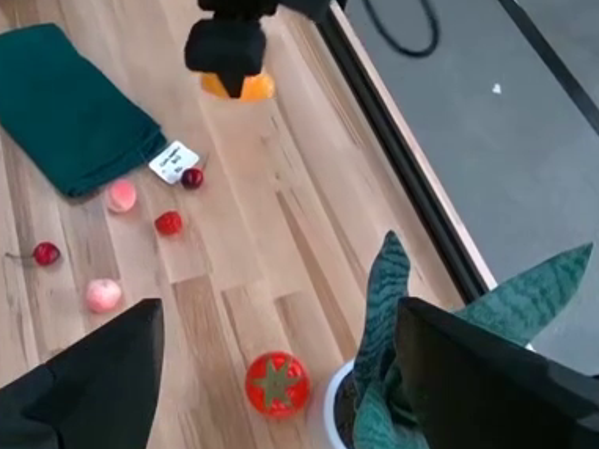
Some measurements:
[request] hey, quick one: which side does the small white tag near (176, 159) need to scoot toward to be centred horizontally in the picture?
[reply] right
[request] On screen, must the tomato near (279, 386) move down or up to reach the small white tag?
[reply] up
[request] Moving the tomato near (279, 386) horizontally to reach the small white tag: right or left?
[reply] left
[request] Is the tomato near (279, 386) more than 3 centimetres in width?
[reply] yes
